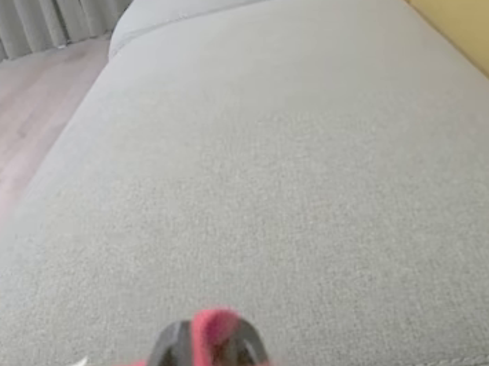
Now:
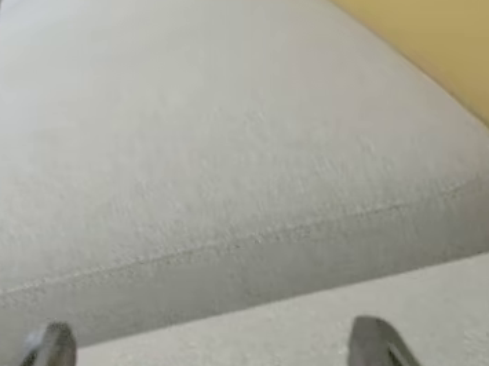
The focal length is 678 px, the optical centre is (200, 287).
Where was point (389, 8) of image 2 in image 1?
out of view
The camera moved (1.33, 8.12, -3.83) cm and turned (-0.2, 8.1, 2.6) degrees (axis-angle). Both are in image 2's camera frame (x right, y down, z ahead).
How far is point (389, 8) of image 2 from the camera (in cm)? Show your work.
Same point in image 1: out of view, so can't triangulate
Estimated depth ≈ 75.2 cm
